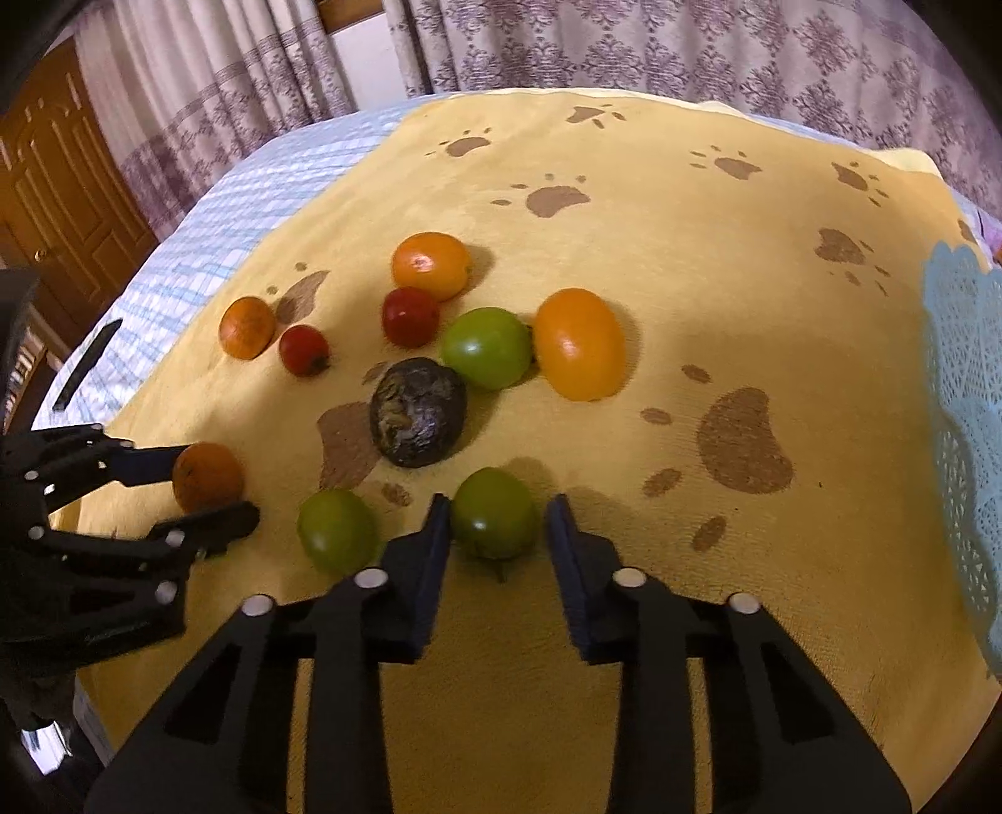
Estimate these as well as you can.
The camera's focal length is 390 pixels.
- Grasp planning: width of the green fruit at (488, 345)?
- 33 mm
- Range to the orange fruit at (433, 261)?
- 170 mm
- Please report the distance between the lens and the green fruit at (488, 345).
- 136 mm
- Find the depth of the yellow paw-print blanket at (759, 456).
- 112 mm
